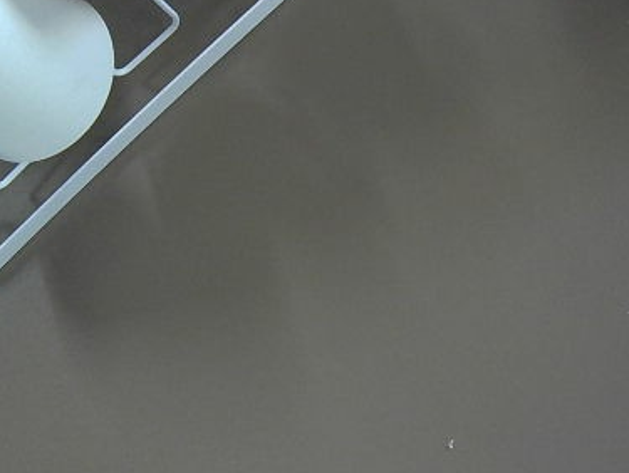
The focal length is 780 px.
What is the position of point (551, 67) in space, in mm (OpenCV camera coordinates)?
(116, -83, 377)

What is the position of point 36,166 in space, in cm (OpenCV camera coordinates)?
(-14.7, -3.7, 43.3)

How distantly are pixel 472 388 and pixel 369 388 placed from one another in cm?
4.9

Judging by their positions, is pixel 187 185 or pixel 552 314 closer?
pixel 552 314

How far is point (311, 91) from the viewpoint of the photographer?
40.3 cm

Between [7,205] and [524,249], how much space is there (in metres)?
0.272

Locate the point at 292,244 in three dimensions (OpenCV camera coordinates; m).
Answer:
(-0.011, 0.004, 0.395)

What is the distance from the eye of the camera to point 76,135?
0.332 meters

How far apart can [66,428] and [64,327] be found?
0.051m

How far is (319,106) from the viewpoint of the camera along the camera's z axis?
15.80 inches

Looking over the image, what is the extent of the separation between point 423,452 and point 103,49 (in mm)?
228

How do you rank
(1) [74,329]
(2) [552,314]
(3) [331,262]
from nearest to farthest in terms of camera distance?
(2) [552,314] < (3) [331,262] < (1) [74,329]

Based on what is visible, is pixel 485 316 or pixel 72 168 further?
pixel 72 168

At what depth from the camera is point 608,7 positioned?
1.227ft

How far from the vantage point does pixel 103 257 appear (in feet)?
1.370

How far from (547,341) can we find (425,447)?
0.077m

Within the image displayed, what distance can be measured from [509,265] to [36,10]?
0.749 feet

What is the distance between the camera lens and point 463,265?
1.226ft

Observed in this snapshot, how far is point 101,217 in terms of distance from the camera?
0.421 meters

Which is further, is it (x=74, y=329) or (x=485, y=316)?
(x=74, y=329)

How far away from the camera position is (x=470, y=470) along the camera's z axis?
360mm

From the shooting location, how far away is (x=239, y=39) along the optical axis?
0.414 meters

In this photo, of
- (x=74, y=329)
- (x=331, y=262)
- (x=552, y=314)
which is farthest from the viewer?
(x=74, y=329)
